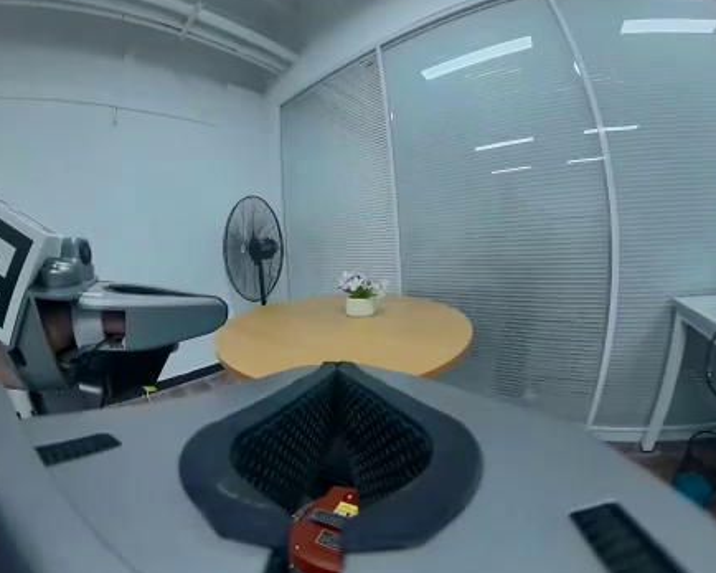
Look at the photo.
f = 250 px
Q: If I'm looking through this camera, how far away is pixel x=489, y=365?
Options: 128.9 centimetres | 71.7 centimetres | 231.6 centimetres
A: 128.9 centimetres
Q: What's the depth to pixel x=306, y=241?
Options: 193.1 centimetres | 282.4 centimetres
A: 193.1 centimetres
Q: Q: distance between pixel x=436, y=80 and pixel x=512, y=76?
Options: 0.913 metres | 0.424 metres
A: 0.424 metres
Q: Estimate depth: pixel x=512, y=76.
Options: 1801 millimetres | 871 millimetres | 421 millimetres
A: 871 millimetres
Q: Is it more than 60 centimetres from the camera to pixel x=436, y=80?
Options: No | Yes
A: Yes
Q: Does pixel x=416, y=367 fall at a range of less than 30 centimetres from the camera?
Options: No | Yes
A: No
